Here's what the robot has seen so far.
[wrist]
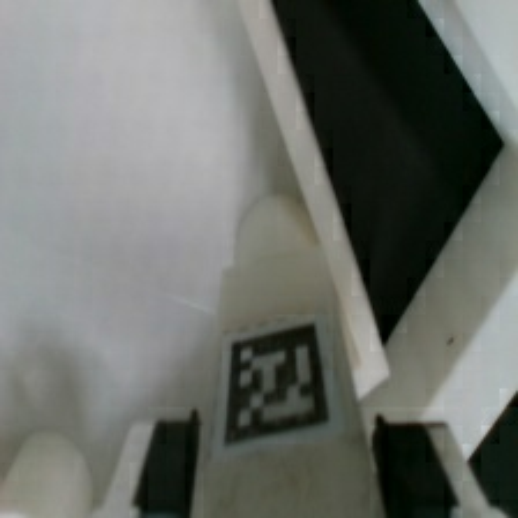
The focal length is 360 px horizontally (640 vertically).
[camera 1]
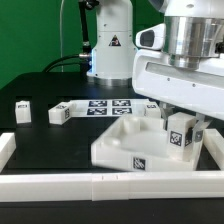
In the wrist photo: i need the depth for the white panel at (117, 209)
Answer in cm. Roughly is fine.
13
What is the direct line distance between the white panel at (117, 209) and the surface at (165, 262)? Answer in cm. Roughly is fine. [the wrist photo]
2
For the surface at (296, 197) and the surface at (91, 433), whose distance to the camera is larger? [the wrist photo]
surface at (91, 433)
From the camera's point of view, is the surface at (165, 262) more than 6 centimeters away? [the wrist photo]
Yes.
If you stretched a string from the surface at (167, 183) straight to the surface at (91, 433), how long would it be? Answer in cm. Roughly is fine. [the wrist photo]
7
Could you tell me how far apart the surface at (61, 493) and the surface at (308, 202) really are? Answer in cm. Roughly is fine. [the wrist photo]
12
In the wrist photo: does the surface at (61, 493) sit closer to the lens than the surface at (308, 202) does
No.
